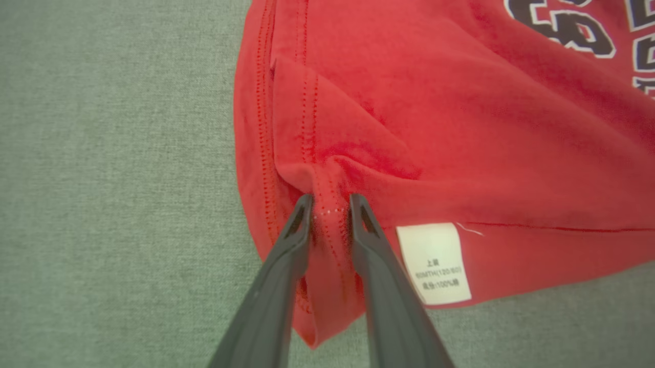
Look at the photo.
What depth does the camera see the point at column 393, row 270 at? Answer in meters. about 0.069 m
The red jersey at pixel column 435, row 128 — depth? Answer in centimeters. about 13.2 cm
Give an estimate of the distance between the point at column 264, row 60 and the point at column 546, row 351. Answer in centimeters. about 20.4 cm
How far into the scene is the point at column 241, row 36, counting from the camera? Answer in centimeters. about 13.6 cm
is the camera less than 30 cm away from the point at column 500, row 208 yes
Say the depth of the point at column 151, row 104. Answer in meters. about 0.124 m
